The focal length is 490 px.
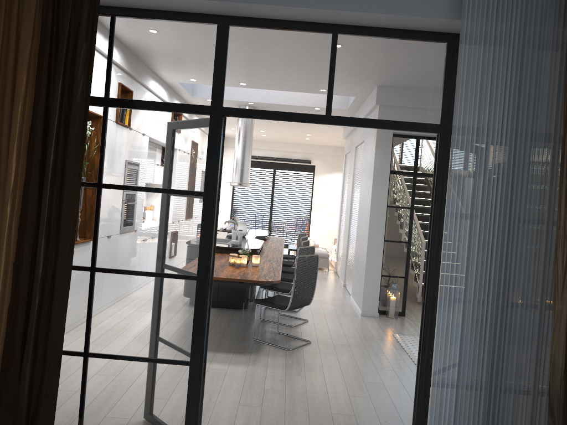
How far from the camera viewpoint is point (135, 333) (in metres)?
2.99

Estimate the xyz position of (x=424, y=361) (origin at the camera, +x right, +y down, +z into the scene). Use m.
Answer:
(0.85, 0.98, 2.96)

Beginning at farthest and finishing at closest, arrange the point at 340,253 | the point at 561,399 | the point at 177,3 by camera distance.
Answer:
the point at 340,253 > the point at 177,3 > the point at 561,399

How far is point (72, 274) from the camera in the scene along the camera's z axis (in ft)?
9.83

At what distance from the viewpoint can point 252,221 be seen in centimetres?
1593

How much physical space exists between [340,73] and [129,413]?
2.44m

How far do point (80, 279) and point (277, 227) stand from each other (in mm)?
12971

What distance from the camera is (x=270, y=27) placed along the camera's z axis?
9.73 ft

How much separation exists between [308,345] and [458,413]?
2.91 metres

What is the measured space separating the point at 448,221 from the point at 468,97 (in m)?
0.69

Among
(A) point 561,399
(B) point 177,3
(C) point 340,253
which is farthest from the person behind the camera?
(C) point 340,253

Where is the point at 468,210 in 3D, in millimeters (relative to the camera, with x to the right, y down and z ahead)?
(1019, 57, 2701)

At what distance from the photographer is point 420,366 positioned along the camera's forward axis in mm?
2966

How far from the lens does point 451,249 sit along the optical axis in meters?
2.70

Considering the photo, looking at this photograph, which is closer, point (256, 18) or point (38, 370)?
point (38, 370)

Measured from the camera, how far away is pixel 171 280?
2990mm

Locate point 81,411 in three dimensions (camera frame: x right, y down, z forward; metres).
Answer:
(-1.23, 1.29, 3.00)

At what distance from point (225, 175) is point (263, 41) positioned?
12688mm

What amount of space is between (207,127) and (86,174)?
0.79 metres

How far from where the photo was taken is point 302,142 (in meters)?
15.1

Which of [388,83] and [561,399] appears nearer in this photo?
[561,399]

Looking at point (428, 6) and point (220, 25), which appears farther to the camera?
point (220, 25)

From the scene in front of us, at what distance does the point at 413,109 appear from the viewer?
9.74 ft
